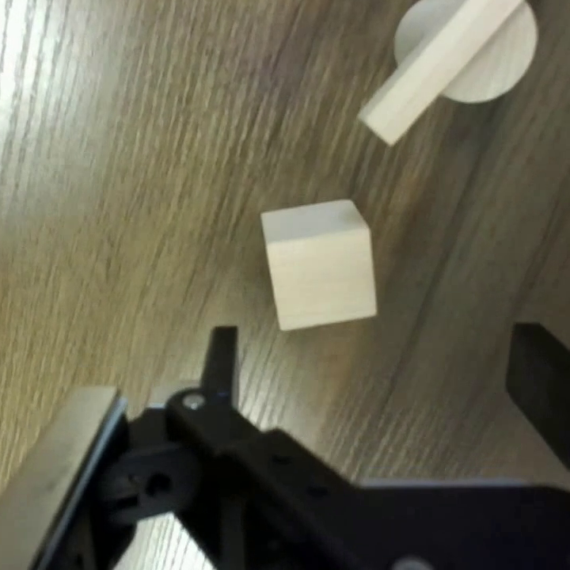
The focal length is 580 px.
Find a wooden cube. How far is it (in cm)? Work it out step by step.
Location: (323, 273)
Edges: (269, 272), (372, 256)
Apparent size = √((372 - 269)² + (272 - 256)²) = 104 px
True size ≈ 3.0 cm
Distance = focal length × true size / apparent size = 580 × 3.0 / 104 = 16.7 cm
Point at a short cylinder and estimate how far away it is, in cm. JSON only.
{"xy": [494, 68], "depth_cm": 14.5}
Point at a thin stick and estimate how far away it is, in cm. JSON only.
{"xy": [442, 68], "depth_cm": 13.7}
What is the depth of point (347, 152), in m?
0.188
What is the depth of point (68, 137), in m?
0.181
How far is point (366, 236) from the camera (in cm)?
16.6
